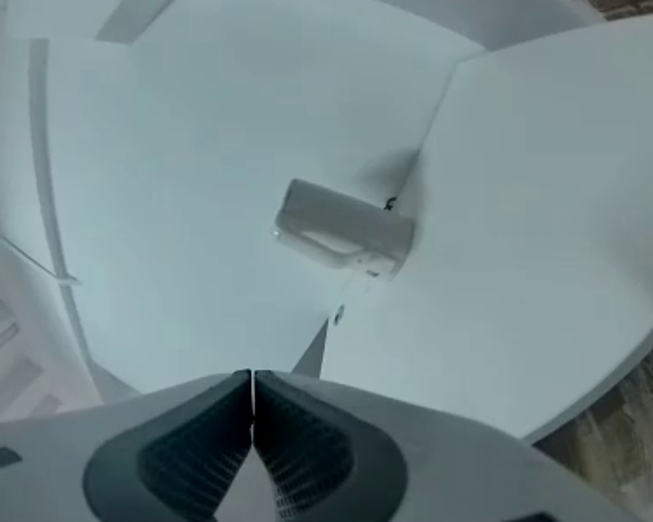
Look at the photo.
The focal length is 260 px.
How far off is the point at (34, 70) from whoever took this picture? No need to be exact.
17 inches

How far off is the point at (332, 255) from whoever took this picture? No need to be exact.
18 inches

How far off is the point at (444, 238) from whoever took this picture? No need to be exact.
15 inches

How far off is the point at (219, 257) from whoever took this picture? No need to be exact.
31 inches

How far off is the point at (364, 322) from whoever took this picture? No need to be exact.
22 inches

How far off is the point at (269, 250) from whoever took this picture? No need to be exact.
30 inches

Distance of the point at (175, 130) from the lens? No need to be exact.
23 inches

